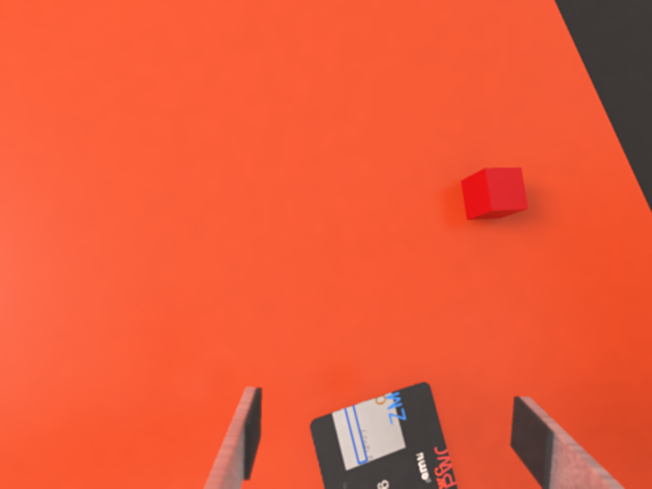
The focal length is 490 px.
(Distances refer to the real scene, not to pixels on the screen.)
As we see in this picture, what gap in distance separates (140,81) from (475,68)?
0.156 meters

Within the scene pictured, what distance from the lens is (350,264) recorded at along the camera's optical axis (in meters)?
0.205

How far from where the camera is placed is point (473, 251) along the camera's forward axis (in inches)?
8.80

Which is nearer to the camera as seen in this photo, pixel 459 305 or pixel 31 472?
pixel 31 472

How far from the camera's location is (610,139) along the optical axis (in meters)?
0.260

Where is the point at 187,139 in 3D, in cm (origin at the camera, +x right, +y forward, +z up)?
(-5.4, 19.3, 4.2)

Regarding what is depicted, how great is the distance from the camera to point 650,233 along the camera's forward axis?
25.8 centimetres

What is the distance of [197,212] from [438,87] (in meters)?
0.128

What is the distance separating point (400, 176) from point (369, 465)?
0.122 meters

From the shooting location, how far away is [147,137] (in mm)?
188

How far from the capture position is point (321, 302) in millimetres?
198

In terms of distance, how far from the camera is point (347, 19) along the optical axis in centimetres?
22.4

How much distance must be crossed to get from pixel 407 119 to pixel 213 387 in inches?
5.60

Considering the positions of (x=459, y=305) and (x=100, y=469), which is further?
(x=459, y=305)

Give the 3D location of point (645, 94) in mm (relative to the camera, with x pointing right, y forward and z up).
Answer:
(982, 1505, 461)

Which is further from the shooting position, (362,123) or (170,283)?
(362,123)

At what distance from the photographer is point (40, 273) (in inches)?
6.69
